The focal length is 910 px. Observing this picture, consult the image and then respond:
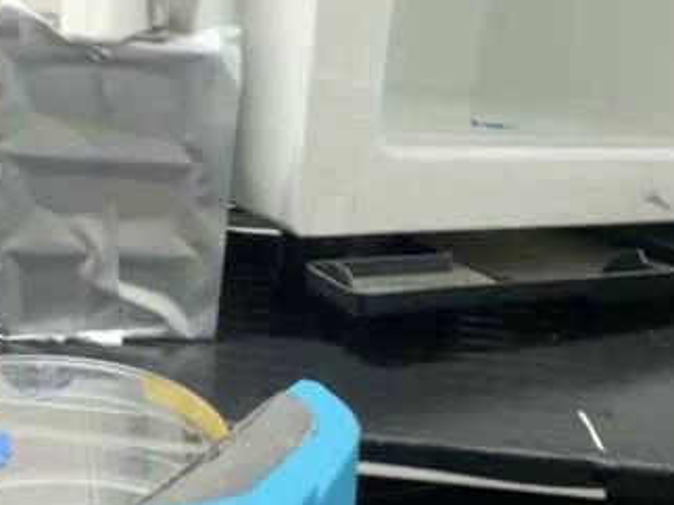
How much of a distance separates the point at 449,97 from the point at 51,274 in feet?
1.41

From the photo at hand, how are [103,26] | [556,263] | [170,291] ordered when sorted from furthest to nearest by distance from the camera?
1. [556,263]
2. [170,291]
3. [103,26]

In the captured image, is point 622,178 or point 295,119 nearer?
point 295,119

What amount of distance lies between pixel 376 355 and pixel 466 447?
0.07 m

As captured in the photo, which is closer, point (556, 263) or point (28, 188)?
point (28, 188)

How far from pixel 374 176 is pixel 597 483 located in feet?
0.48

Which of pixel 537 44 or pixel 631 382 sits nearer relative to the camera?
pixel 631 382

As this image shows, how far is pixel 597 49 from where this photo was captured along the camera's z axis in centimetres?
60.7

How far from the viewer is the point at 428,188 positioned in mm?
383

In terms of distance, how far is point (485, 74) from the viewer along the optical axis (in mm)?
693

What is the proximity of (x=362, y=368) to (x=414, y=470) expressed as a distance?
0.06 metres

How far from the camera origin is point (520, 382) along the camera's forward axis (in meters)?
0.34

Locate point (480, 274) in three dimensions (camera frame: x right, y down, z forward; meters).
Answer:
(0.064, 0.010, 0.408)

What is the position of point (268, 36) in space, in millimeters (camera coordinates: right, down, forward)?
(-27, -85, 363)

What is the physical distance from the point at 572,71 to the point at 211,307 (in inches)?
14.43

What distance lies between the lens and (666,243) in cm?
49.7

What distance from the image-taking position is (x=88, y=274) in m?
0.34

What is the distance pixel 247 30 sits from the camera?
0.38m

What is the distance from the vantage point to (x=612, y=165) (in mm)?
435

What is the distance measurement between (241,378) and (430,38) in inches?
16.88

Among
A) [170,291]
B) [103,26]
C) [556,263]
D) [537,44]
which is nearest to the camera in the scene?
[103,26]

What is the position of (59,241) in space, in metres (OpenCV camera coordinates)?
(-0.104, -0.004, 0.335)

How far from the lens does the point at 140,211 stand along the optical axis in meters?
0.34
